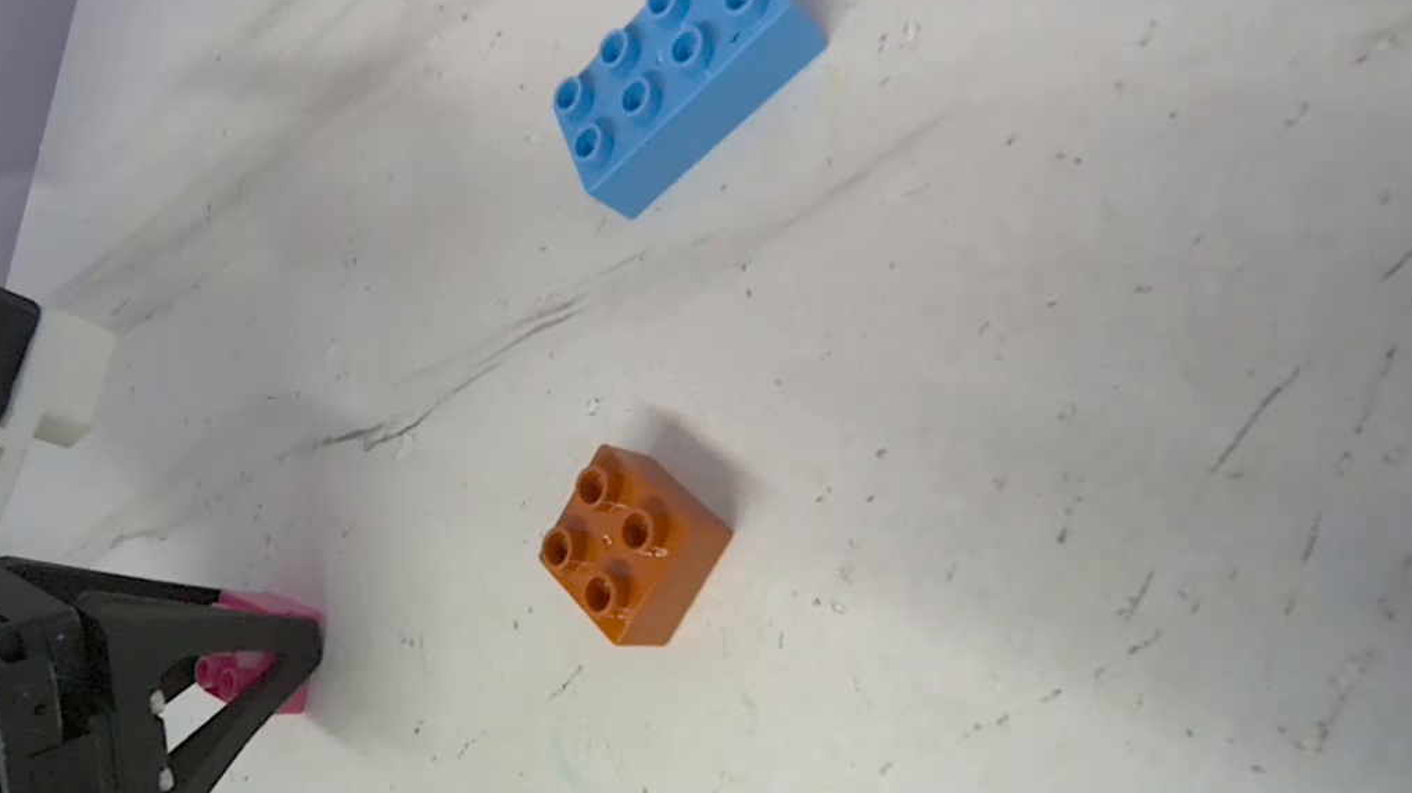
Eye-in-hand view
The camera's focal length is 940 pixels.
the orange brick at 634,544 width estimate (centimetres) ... 3.6
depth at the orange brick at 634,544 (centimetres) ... 20.8
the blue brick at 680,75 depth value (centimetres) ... 22.3
